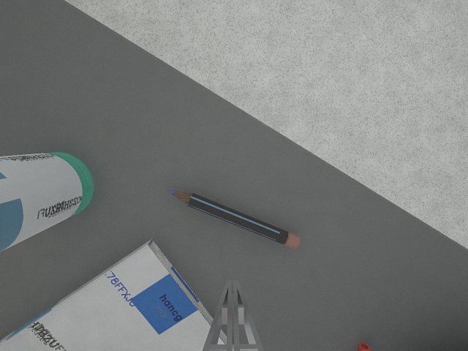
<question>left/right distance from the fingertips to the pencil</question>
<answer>right by 5 millimeters</answer>
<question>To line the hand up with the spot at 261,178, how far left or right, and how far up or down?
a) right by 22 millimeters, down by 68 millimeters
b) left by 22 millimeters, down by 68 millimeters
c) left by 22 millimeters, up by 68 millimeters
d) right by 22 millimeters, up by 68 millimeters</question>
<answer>d) right by 22 millimeters, up by 68 millimeters</answer>
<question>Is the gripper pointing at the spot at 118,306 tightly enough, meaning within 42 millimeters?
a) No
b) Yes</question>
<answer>a) No</answer>
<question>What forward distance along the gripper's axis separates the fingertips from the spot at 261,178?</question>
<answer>30 millimeters</answer>
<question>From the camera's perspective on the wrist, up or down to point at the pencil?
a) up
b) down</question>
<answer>a) up</answer>
